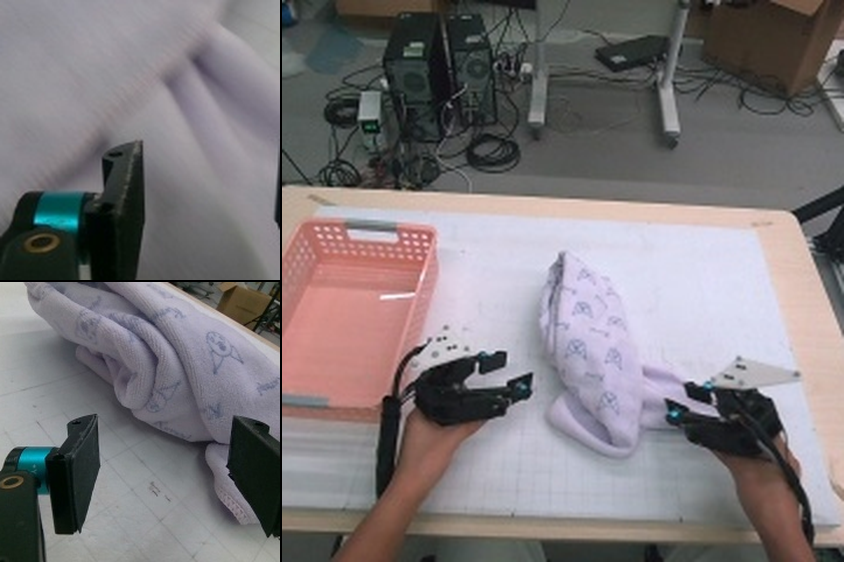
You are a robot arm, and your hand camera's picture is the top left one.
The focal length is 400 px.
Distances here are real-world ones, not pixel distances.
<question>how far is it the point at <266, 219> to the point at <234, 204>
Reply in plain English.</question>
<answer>The direct distance between the point at <266, 219> and the point at <234, 204> works out to 1.1 centimeters.</answer>
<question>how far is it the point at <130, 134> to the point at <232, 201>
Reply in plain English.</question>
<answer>The direct distance between the point at <130, 134> and the point at <232, 201> works out to 4.3 centimeters.</answer>
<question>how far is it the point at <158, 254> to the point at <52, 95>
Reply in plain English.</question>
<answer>The direct distance between the point at <158, 254> and the point at <52, 95> works out to 7.9 centimeters.</answer>
